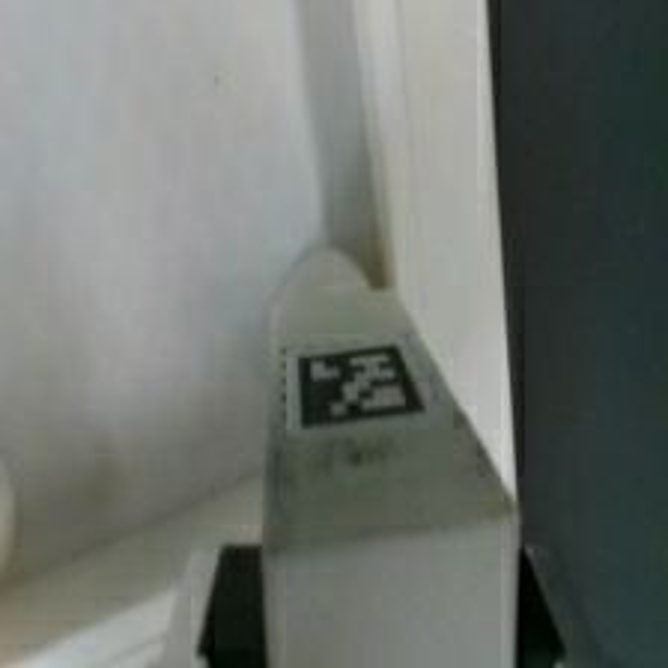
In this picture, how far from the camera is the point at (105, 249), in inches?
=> Around 5.3 inches.
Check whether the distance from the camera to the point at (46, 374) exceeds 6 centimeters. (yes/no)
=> Yes
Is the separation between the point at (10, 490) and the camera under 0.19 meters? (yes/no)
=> Yes
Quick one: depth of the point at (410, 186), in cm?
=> I'd say 11.6 centimeters.
